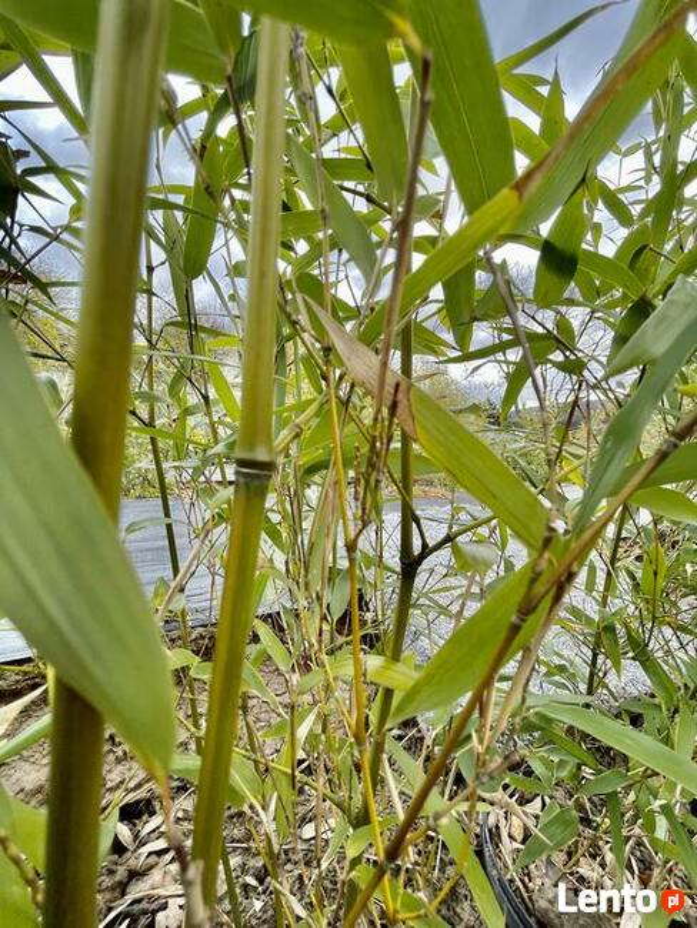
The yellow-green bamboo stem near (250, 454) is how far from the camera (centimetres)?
24.0

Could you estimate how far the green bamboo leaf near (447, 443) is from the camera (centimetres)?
27.4

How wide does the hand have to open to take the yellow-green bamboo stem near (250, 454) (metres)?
0.011

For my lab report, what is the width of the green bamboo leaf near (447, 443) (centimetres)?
1.9

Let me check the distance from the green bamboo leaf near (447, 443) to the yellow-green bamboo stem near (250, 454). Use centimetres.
8.8

